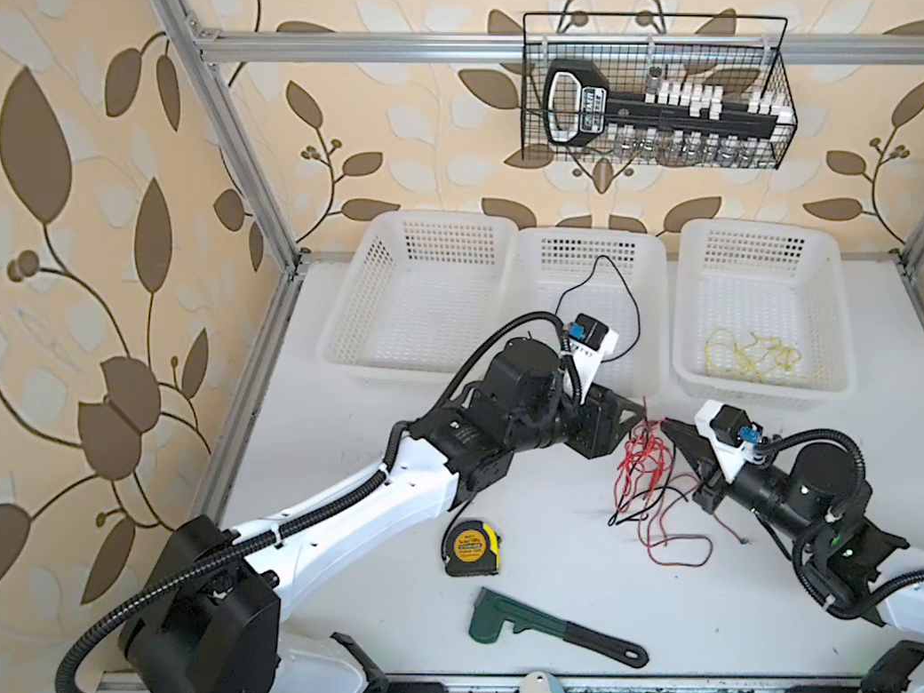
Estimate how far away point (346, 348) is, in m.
1.031
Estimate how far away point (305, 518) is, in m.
0.479
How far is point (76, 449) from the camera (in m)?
0.742
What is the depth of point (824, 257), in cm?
110.5
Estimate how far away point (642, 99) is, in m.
0.838
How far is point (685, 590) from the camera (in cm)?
85.1
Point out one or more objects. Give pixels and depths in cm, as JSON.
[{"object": "yellow cable", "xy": [764, 359], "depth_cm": 105.8}, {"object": "yellow black tape measure", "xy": [474, 548], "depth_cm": 85.2}, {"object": "black socket set holder", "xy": [580, 104], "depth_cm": 85.3}, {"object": "green black pipe wrench", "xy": [493, 609], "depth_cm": 81.9}]
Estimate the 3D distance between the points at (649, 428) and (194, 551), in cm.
48.6
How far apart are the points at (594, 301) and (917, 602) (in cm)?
70.2
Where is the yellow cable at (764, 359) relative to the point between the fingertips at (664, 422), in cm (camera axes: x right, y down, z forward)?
20.8, -5.9, 28.6
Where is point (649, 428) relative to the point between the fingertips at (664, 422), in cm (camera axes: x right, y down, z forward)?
-1.7, 0.8, 0.2
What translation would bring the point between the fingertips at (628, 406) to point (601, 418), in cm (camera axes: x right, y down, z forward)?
-3.9, -0.1, -10.4
